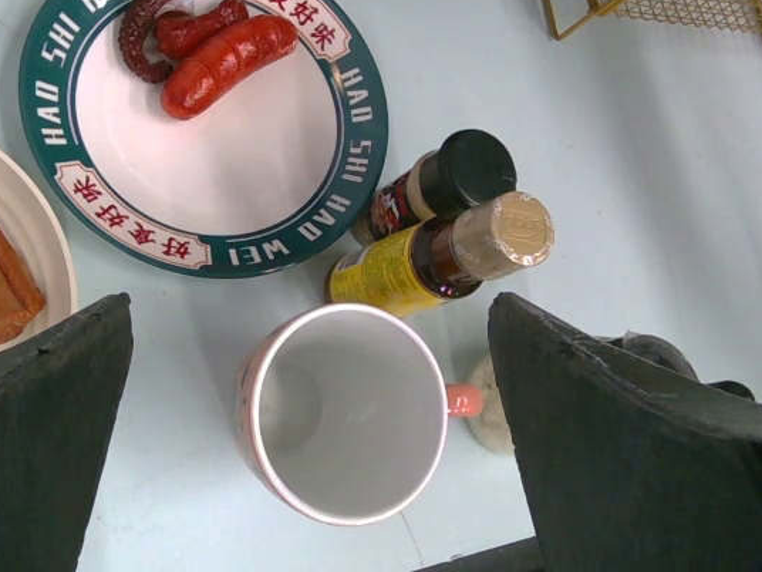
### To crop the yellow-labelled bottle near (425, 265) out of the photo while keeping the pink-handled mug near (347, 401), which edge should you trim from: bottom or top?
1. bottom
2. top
2.

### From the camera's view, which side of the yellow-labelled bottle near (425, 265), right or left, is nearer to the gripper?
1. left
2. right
1.

